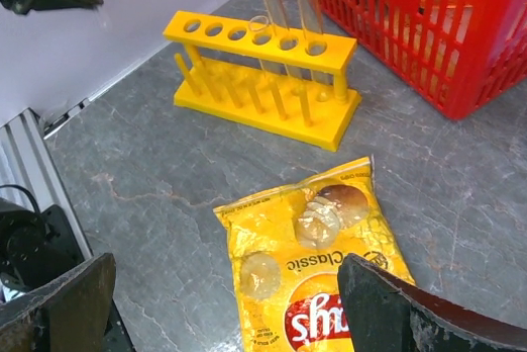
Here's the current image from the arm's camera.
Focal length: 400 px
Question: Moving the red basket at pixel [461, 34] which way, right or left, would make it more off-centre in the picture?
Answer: Right.

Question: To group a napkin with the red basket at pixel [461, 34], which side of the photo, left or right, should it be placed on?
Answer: Right.

